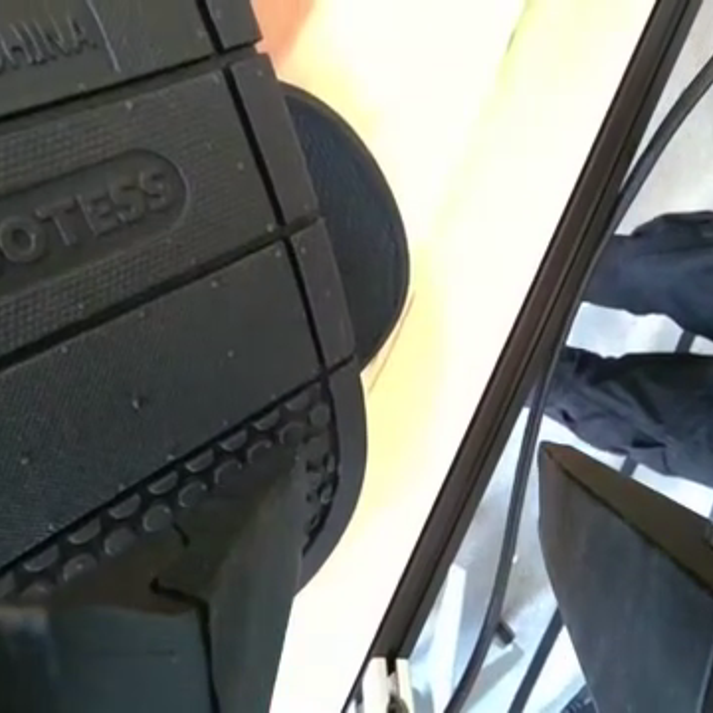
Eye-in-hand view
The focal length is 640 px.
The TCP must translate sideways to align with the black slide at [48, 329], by 2.2 inches left.
